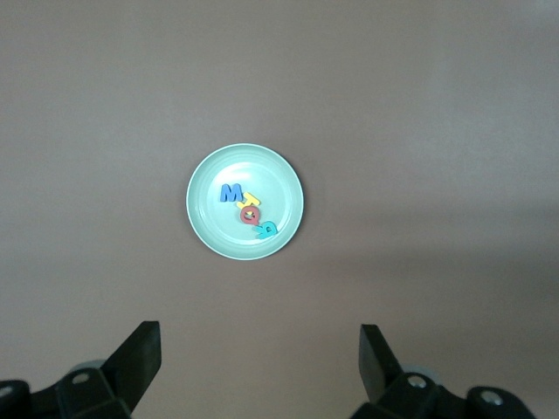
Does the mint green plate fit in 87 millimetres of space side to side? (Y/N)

N

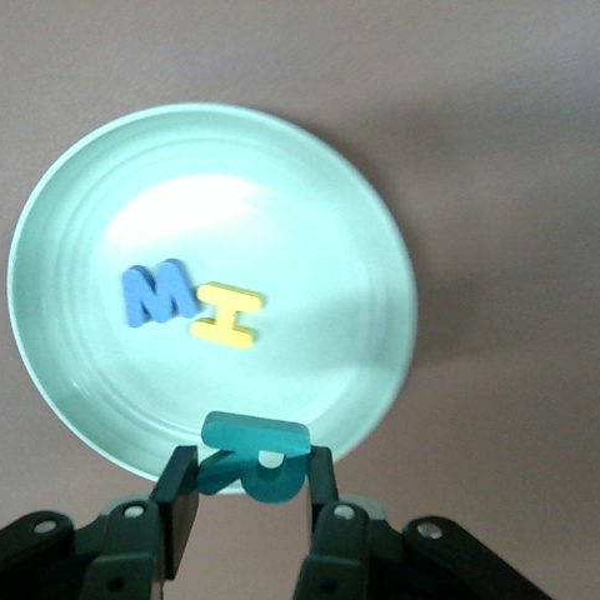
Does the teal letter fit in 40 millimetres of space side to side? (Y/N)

Y

